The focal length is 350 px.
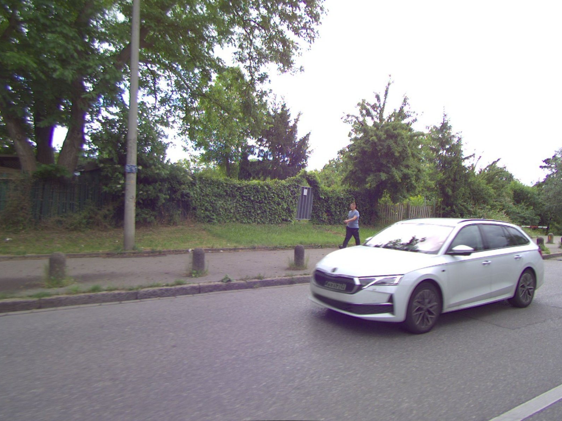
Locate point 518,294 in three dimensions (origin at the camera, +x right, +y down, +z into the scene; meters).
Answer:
(4.50, 1.53, 6.47)

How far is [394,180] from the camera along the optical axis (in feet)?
66.0

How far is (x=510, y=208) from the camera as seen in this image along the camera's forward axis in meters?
32.9

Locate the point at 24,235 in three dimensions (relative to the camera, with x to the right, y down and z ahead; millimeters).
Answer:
(-7510, 718, 10204)

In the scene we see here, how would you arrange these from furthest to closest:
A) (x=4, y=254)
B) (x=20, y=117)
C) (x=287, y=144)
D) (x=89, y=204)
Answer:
(x=287, y=144)
(x=89, y=204)
(x=20, y=117)
(x=4, y=254)

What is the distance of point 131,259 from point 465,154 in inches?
1117

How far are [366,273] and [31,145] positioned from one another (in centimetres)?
1249

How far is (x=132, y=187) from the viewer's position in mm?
9885

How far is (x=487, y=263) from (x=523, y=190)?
43106 millimetres

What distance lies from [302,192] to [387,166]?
5.63m

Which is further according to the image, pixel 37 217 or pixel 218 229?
pixel 218 229

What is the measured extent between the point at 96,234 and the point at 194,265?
585 centimetres

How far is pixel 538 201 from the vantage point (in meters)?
45.9

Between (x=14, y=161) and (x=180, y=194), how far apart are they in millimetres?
5586

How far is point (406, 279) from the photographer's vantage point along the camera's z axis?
483 centimetres

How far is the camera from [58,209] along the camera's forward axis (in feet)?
36.8

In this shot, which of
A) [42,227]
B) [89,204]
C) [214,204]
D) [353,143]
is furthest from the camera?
[353,143]

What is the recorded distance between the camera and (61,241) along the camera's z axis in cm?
1010

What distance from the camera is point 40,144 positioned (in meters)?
11.8

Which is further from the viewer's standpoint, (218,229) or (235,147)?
(235,147)

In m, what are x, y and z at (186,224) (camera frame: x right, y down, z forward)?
(-3.76, 0.53, 13.82)

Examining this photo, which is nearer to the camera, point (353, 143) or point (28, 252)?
point (28, 252)

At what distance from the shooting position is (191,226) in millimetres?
13589
